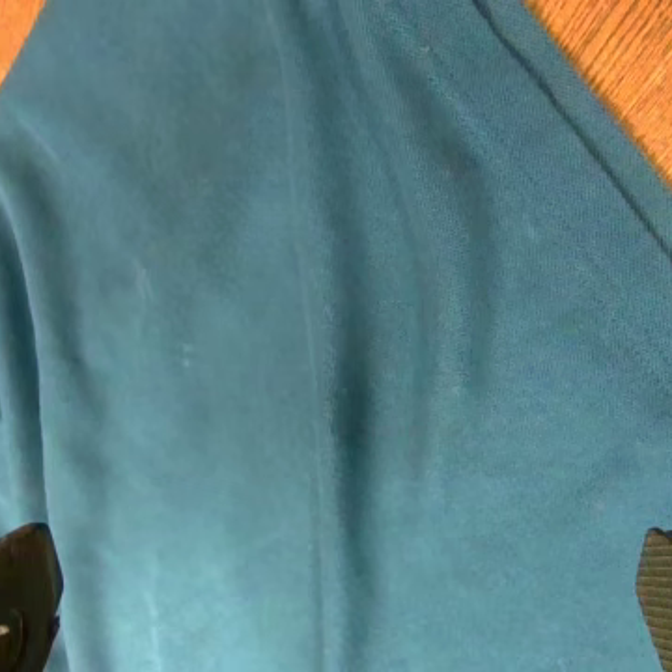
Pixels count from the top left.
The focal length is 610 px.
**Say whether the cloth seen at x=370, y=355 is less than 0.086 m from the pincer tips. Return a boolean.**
False

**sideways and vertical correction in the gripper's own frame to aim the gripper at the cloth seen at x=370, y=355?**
Right 0.002 m / down 0.029 m

